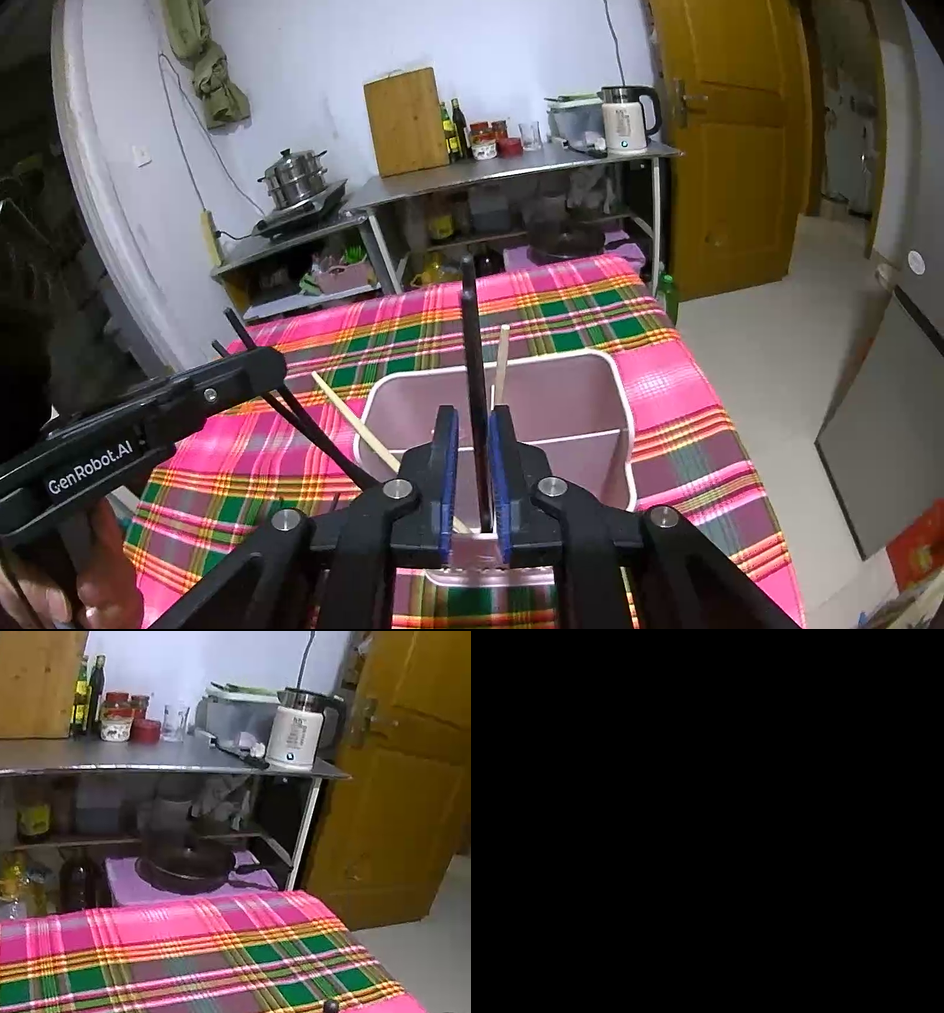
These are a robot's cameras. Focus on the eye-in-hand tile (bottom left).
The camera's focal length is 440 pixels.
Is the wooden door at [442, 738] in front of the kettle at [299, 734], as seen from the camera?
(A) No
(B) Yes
A

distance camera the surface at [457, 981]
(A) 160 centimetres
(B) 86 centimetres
A

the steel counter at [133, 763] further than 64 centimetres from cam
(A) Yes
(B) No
A

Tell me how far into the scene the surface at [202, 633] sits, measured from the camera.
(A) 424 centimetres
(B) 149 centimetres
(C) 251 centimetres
B

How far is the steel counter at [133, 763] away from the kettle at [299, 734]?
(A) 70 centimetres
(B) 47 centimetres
B

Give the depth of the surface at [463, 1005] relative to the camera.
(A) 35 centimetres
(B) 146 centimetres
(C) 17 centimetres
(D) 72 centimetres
B

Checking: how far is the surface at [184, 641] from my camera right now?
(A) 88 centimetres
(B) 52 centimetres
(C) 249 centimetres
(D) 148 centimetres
D

